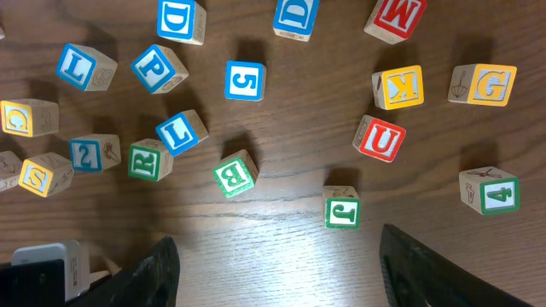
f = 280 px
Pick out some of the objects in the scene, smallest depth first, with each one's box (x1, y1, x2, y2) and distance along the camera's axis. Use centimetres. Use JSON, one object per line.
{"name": "wooden letter block", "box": [364, 0, 427, 44], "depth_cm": 20.7}
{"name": "wooden letter block", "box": [448, 64, 517, 107], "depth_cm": 21.2}
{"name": "wooden letter block", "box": [274, 0, 319, 42], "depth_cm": 21.2}
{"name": "wooden letter block", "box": [372, 66, 424, 110], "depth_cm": 21.8}
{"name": "wooden letter block", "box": [157, 0, 206, 45], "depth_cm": 21.9}
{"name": "wooden letter block", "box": [224, 61, 266, 101], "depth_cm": 22.6}
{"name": "wooden letter block", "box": [353, 115, 406, 162], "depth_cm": 22.8}
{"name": "wooden letter block", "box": [131, 44, 189, 94], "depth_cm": 23.0}
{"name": "wooden letter block", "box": [459, 166, 520, 215], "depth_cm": 23.0}
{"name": "wooden letter block", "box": [56, 43, 118, 91], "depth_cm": 23.5}
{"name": "wooden letter block", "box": [156, 110, 209, 157], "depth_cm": 24.0}
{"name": "wooden letter block", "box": [322, 186, 361, 229], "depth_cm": 24.3}
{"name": "wooden letter block", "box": [212, 149, 258, 198], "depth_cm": 24.5}
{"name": "wooden letter block", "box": [0, 99, 59, 137], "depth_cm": 24.9}
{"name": "wooden letter block", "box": [129, 139, 173, 182], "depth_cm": 24.9}
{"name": "wooden letter block", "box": [70, 134, 121, 172], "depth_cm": 25.2}
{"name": "wooden letter block", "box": [19, 153, 73, 197], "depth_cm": 26.1}

